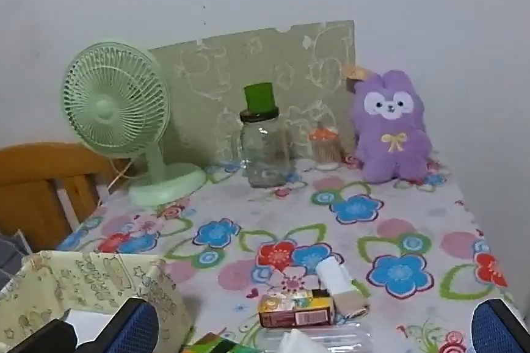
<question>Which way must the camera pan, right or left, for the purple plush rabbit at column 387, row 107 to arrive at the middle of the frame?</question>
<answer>right</answer>
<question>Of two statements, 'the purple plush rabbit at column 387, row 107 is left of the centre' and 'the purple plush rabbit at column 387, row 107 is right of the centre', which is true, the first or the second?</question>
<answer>the second</answer>
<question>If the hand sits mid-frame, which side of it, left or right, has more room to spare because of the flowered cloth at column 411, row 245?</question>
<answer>left</answer>
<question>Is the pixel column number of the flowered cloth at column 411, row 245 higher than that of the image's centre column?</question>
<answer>yes</answer>
